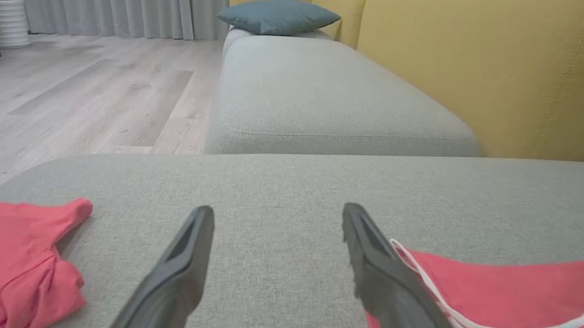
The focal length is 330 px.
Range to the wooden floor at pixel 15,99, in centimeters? Somewhere near 159 cm.
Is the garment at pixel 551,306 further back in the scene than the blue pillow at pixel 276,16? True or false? False
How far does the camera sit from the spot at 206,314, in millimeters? Looks like 211 mm.
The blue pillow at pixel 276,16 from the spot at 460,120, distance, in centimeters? 114 cm
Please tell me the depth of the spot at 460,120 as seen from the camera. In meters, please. 0.76 m, roughly.
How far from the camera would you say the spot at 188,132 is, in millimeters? Around 1393 mm.
